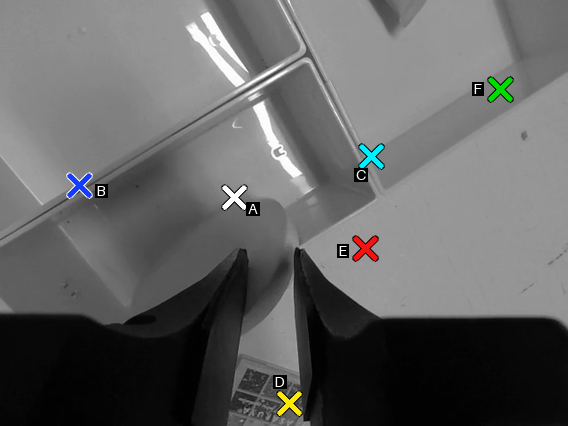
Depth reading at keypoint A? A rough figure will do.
Around 9 inches.

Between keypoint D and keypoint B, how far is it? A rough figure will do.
Around 8 inches.

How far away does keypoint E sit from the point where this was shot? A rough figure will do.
Around 10 inches.

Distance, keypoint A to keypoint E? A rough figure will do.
Around 4 inches.

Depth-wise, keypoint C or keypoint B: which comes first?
Keypoint B.

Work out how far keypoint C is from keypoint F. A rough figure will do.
Around 3 inches.

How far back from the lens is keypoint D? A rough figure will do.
Around 10 inches.

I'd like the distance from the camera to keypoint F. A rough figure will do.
Around 8 inches.

